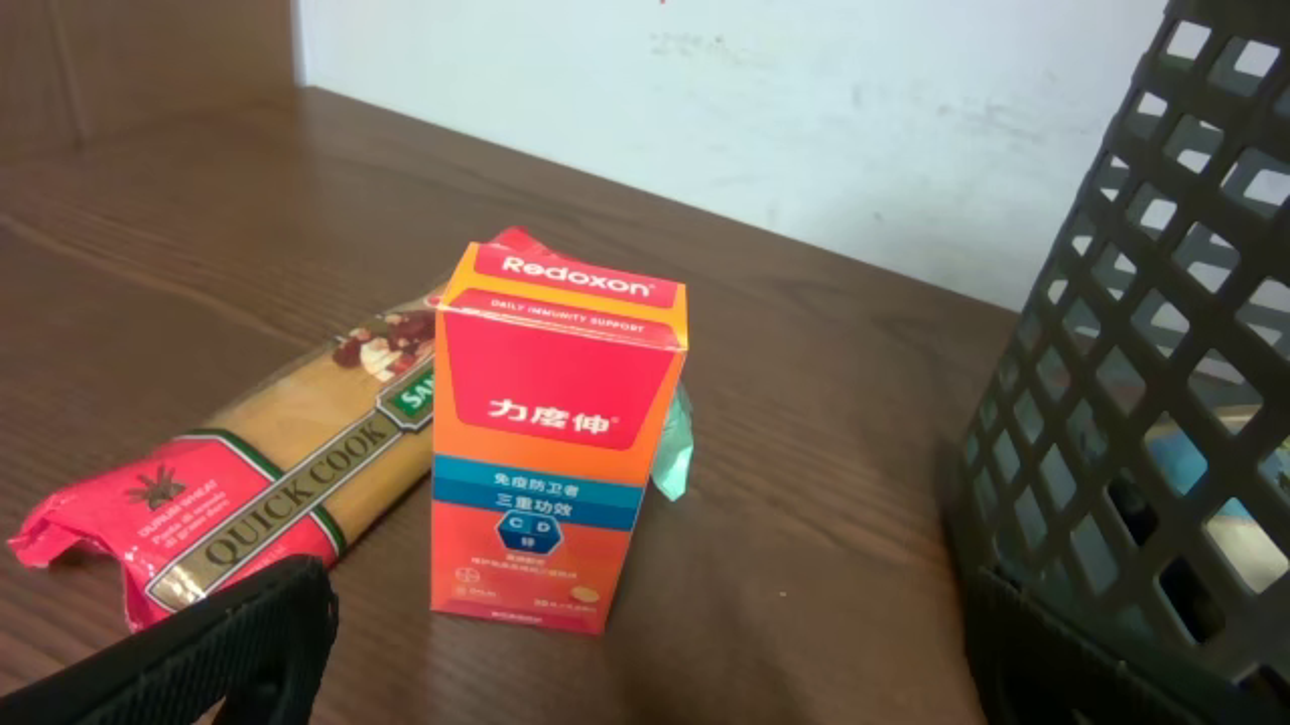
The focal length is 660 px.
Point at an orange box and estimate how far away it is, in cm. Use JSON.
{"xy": [549, 436], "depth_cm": 19.7}
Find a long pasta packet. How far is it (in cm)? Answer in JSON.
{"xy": [265, 494], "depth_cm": 24.4}
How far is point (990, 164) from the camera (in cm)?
53.3
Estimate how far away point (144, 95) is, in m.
0.524
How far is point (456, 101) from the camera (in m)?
0.644
